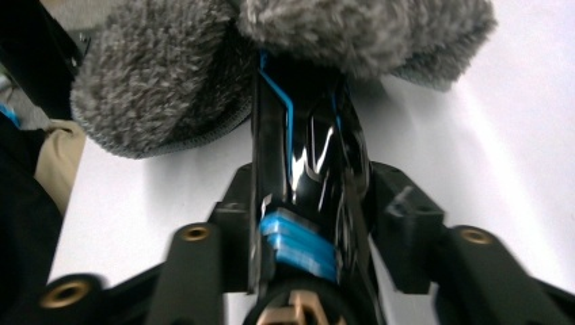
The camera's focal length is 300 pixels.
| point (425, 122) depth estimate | 15.2 cm |
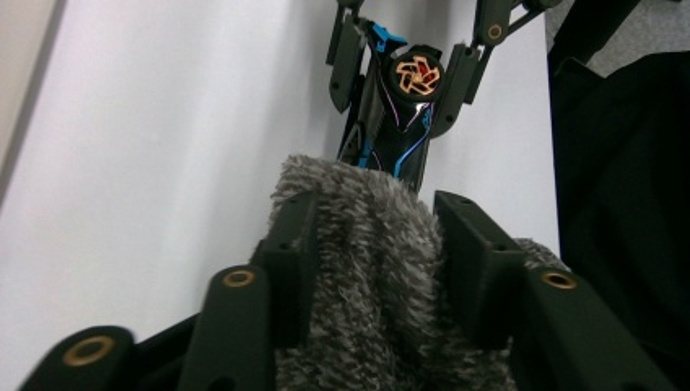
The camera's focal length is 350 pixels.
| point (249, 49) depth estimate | 21.0 cm |
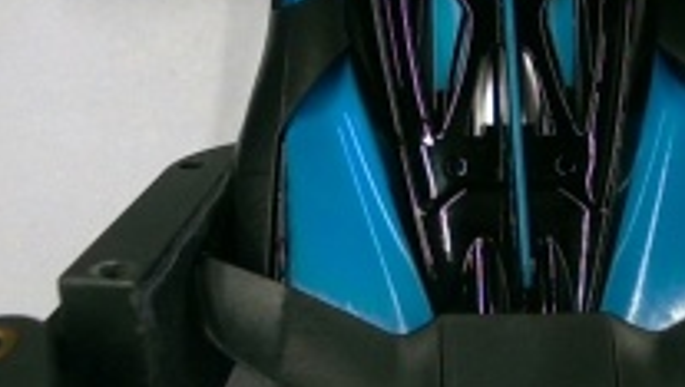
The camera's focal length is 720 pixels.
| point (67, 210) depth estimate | 11.9 cm |
